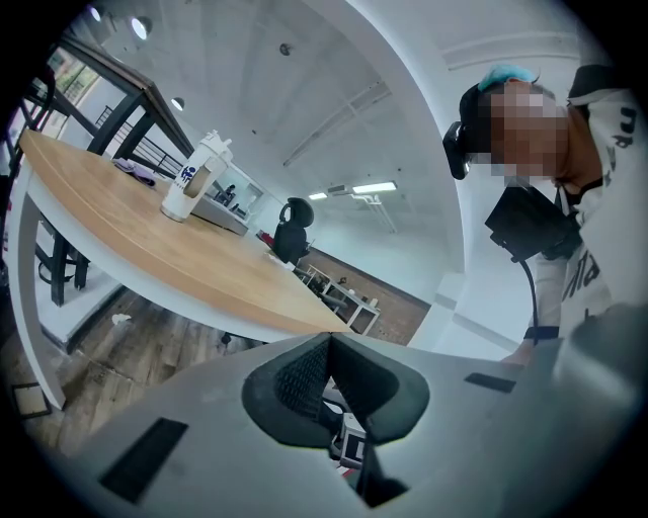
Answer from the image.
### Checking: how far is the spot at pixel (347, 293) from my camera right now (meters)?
3.217

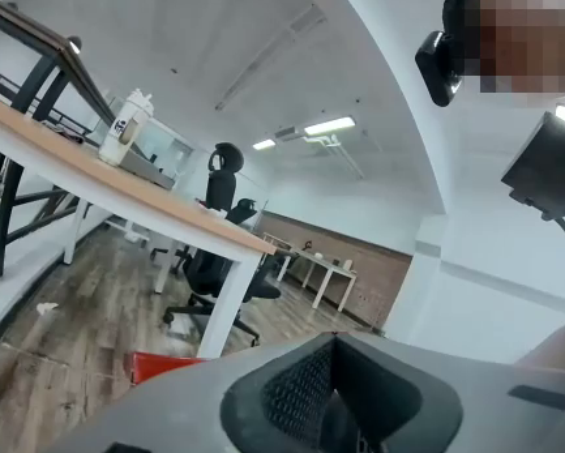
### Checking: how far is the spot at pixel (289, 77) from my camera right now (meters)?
3.286

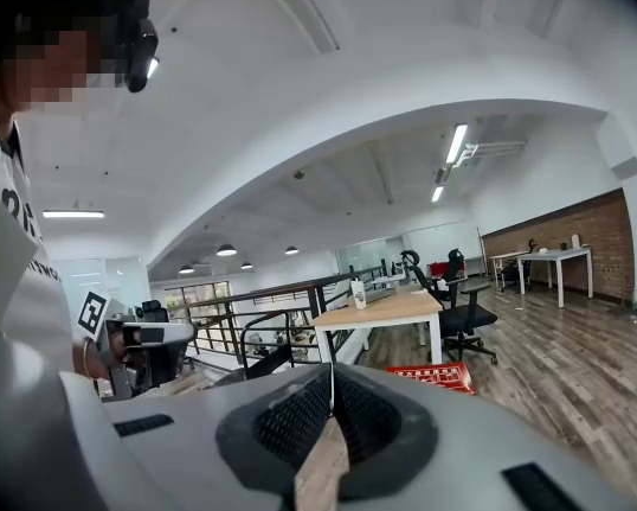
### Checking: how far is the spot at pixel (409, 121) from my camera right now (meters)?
1.216

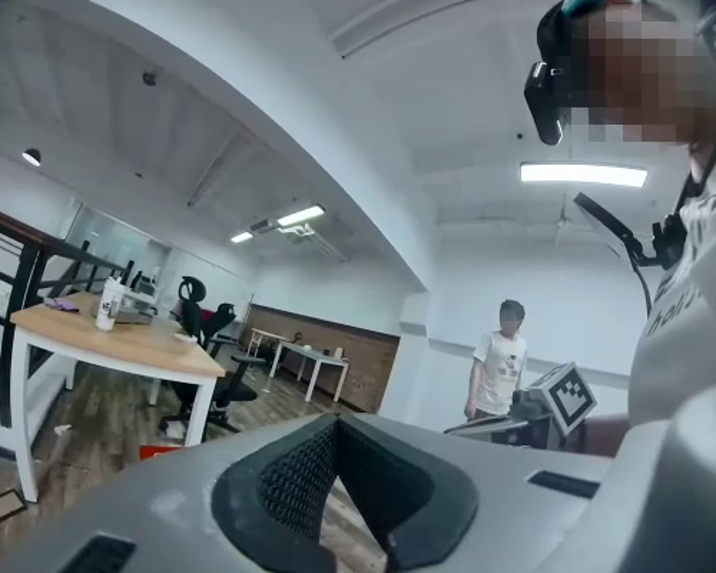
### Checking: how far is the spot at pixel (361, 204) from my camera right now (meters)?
1.843

